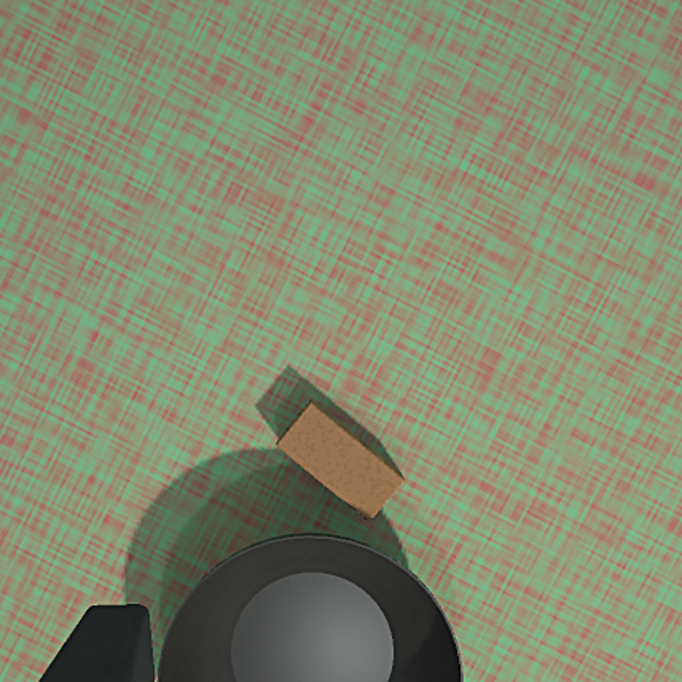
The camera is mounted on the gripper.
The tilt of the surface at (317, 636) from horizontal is 0 deg.
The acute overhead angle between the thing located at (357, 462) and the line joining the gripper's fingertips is 41 deg.
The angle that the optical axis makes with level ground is 89 deg.
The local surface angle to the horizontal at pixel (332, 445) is 0 deg.
